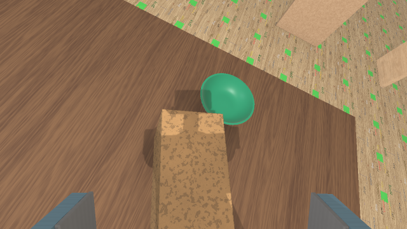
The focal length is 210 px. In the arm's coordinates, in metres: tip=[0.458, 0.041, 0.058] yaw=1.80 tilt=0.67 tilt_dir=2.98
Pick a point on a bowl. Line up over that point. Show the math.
Bowl: at (228, 98)
Spot straight below the gripper: (165, 211)
Gap right in the picture ≈ 0.109 m
Gap up in the picture ≈ 0.185 m
Picture right, in the arm's axes = (cos(yaw), sin(yaw)) = (cos(1.80), sin(1.80)) = (-0.227, 0.974)
Picture up, in the arm's axes = (-sin(yaw), cos(yaw)) = (-0.974, -0.227)
Move = gap right × picture right + gap up × picture up = 0.109 × (-0.227, 0.974) + 0.185 × (-0.974, -0.227) = (-0.205, 0.064) m
Target = tip + move = (0.458, 0.041) + (-0.205, 0.064) = (0.253, 0.105) m
Length of the move = √((-0.205)² + 0.064²) = 0.215 m
Already lined up (within 0.02 m)? 0.215 ≥ 0.02, so no
